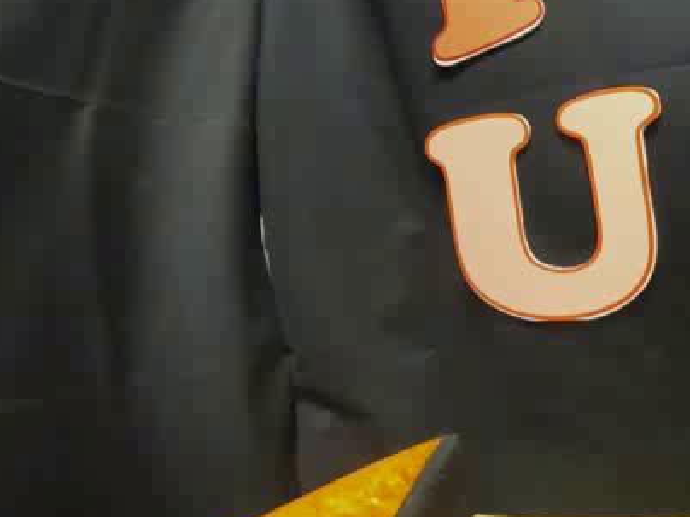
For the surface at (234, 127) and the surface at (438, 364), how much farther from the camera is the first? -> 4.7 inches
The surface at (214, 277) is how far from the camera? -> 30.8 inches
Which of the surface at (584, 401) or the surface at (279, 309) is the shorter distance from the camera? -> the surface at (584, 401)
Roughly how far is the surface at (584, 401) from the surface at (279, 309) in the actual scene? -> 18.1 inches
